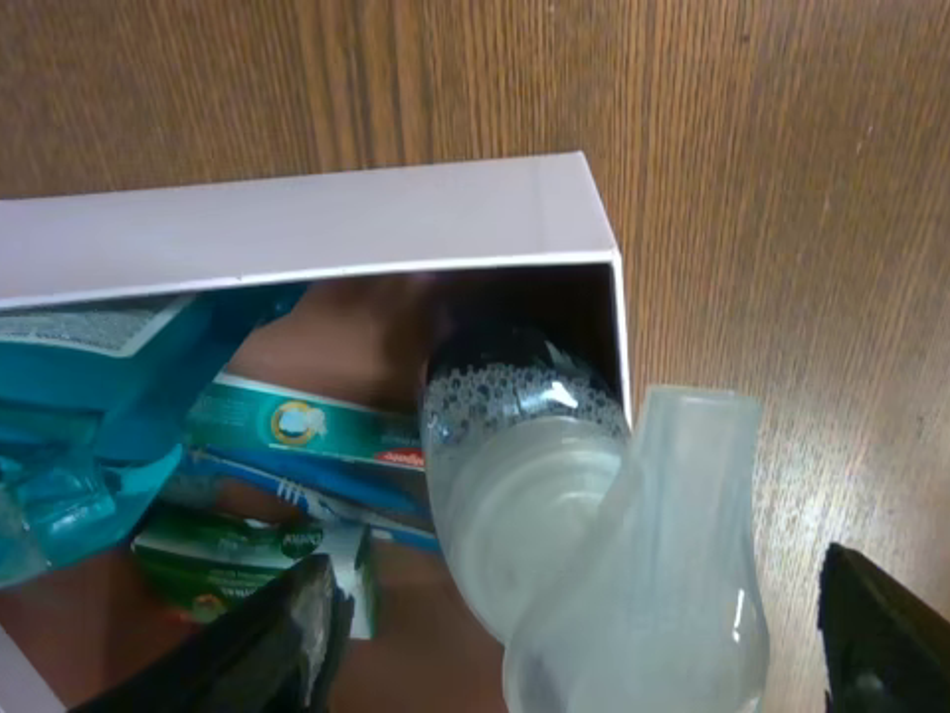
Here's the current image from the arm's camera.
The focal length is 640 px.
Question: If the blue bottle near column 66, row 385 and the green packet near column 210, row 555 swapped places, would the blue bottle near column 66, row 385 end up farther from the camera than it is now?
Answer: Yes

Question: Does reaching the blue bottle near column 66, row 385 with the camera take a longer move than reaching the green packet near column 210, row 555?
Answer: No

